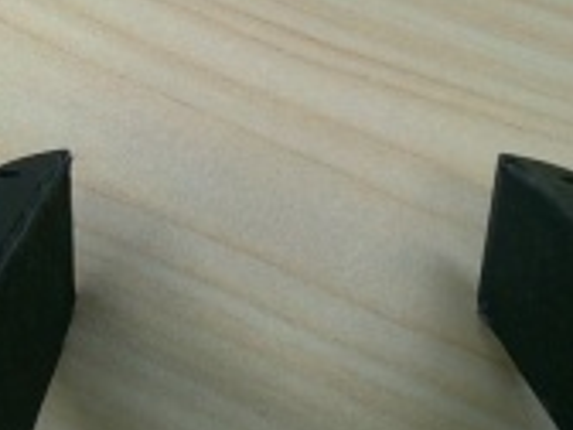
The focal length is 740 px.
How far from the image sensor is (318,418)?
0.102 meters

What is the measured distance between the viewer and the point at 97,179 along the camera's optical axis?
4.51 inches

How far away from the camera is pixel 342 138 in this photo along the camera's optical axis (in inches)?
4.80

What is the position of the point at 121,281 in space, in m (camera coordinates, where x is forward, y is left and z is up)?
(0.108, 0.024, -0.010)

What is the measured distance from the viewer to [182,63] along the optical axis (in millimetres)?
126

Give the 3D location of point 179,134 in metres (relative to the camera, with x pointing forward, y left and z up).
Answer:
(0.119, 0.018, 0.013)

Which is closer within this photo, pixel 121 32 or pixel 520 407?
pixel 520 407

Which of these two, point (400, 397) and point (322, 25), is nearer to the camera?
point (400, 397)

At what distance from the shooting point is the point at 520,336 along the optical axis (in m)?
0.089

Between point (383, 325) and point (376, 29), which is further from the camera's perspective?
point (376, 29)

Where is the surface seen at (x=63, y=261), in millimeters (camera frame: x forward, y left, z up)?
(86, 26, -5)

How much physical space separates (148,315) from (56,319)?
0.021m

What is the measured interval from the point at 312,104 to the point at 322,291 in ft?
0.108

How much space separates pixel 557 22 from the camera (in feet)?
0.449

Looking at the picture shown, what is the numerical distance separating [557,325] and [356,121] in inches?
2.09

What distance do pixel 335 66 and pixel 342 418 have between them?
0.058m

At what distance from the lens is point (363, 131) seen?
0.123 meters

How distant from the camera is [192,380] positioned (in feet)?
0.336

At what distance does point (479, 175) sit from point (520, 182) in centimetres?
3.5

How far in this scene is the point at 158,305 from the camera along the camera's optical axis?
0.351ft
